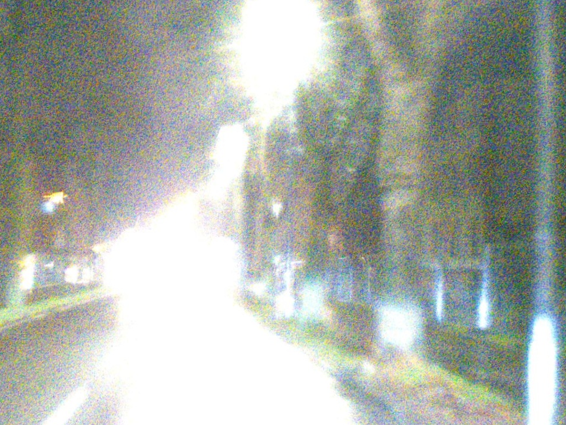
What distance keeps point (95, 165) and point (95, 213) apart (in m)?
2.79

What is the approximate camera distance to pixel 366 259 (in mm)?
13727

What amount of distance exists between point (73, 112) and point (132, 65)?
1040cm

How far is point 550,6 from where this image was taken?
857 cm

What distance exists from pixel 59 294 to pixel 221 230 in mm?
36310

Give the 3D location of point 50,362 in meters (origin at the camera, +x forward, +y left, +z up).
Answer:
(14.96, 3.73, -2.30)

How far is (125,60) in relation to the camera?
107 feet

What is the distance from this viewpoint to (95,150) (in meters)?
54.8

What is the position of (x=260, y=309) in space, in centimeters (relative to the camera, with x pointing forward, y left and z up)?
(3272, 78, -320)

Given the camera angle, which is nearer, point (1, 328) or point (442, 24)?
point (442, 24)

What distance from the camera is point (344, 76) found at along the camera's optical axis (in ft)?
79.1

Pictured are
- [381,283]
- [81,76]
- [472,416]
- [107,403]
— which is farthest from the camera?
[81,76]

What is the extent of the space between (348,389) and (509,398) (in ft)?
7.50

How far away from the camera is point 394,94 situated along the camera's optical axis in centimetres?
1400

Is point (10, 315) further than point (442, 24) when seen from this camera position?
Yes

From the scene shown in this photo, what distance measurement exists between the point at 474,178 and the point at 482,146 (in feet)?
7.13

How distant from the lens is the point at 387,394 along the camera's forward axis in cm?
1117

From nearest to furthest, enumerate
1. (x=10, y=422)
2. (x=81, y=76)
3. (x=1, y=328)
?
(x=10, y=422)
(x=1, y=328)
(x=81, y=76)

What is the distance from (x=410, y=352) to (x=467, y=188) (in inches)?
1626

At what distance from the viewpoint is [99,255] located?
228 feet

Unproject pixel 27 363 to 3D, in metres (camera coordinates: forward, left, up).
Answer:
(14.06, 3.85, -2.17)

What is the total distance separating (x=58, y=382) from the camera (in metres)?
11.9

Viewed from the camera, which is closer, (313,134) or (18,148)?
(313,134)
